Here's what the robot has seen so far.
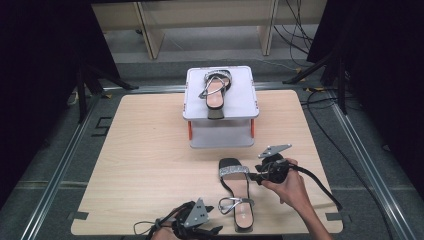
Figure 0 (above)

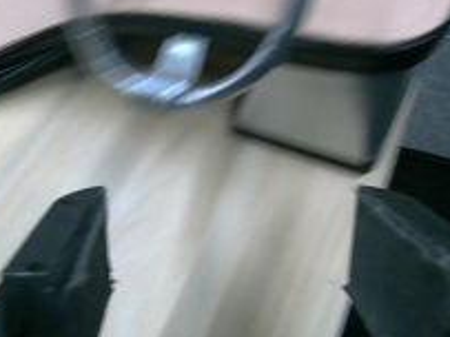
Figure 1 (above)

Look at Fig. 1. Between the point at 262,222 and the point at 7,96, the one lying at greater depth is the point at 7,96.
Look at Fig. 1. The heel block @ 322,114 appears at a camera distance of 171 mm.
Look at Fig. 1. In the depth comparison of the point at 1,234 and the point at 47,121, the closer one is the point at 1,234.
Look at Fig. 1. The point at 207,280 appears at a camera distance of 146 mm.
